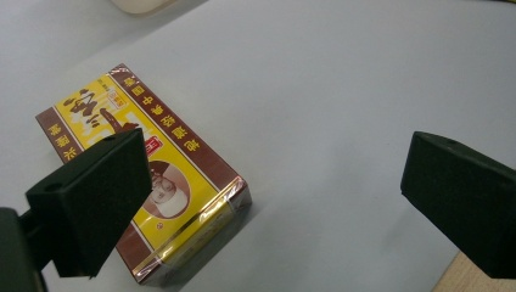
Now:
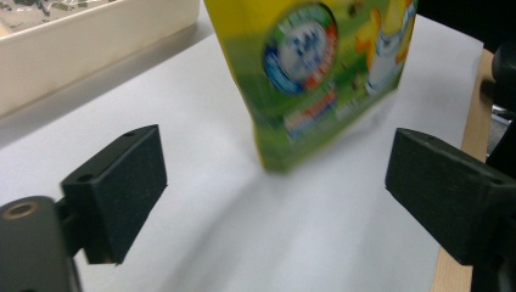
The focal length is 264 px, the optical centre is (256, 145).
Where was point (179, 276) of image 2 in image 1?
[283, 106]
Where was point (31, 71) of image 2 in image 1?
out of view
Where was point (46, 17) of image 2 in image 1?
out of view
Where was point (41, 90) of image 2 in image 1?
out of view
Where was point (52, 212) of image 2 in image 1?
on the gripper
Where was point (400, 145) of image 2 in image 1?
on the gripper
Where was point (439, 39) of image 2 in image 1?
out of view
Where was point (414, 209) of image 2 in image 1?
on the gripper
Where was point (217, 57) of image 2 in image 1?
out of view
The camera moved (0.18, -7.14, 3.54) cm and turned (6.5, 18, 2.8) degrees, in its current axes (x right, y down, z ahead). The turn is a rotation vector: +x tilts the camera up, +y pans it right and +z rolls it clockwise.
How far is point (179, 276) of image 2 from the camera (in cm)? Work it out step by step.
Same point in image 1: (283, 106)
Lens distortion: small
Corrected for the turn = (283, 106) rotated by (-6.5, -18, -2.8) degrees = (198, 137)
Parallax in y = 137 - 276 = -139 px
Pixels from centre = 137 - 145 = -8 px
Depth = (focal length * move down - pixels from centre * move ahead) / parallax = (264 * (-7.14) - (-8) * 3.54) / (-139) = (-1884.96 - (-28.32)) / (-139) = -1856.64 / (-139) = 13.4 cm
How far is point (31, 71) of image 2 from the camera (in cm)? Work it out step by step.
Same point in image 1: out of view, so can't triangulate
Depth by eye ≈ 16.6 cm
